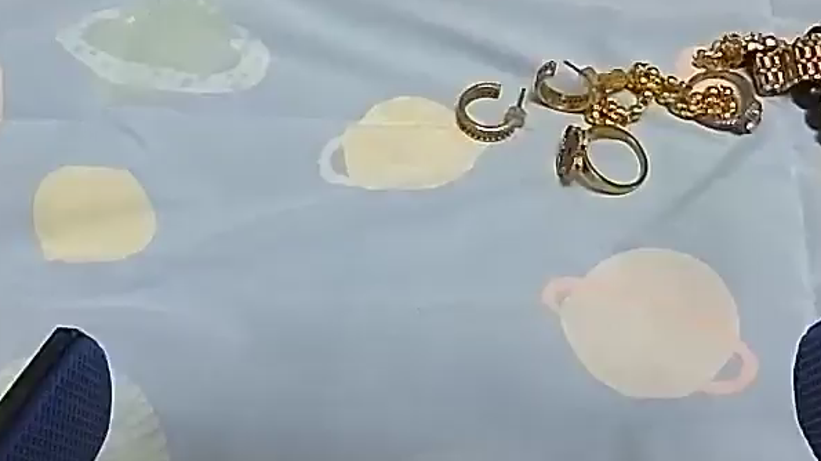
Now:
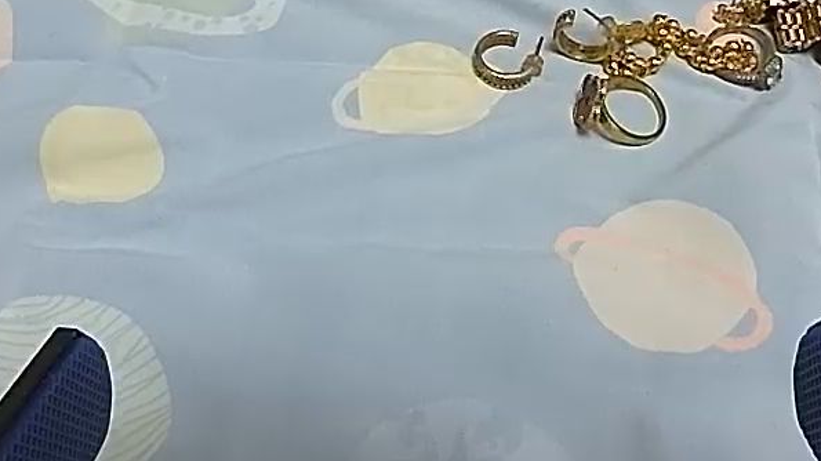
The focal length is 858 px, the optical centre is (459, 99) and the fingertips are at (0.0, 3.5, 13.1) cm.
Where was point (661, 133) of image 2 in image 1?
[643, 181]
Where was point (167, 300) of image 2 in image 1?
[162, 357]
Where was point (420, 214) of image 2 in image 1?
[407, 268]
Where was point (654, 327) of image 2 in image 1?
[641, 374]
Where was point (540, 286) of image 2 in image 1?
[527, 336]
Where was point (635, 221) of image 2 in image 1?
[619, 270]
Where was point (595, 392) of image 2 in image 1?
[583, 439]
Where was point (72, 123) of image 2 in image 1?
[63, 182]
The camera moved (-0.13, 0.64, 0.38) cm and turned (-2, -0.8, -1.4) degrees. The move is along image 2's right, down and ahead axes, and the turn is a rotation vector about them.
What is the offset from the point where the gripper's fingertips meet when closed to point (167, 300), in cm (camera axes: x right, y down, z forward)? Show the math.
Match in image 1: (162, 357)
Lens distortion: too large to triangulate
Depth by eye ≈ 18.8 cm
Right of the camera ≈ -6.8 cm
Down from the camera ≈ 4.7 cm
From the fingertips = (right, down, depth) - fingertips = (-6.8, 4.7, 18.8) - (0.0, 3.5, 13.1) = (-6.8, 1.2, 5.7) cm
Would the fingertips close on that exact spot? no
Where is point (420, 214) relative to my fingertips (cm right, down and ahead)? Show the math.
Match in image 1: (407, 268)
Lens distortion: too large to triangulate
Depth by eye ≈ 20.2 cm
Right of the camera = (x - centre x) · depth / focal length = (420 - 459) · 20.2 / 858 = -0.9 cm
Down from the camera = (y - centre y) · depth / focal length = (214 - 99) · 20.2 / 858 = 2.7 cm
From the fingertips = (right, down, depth) - fingertips = (-0.9, 2.7, 20.2) - (0.0, 3.5, 13.1) = (-0.9, -0.8, 7.1) cm
Would the fingertips close on that exact spot? no
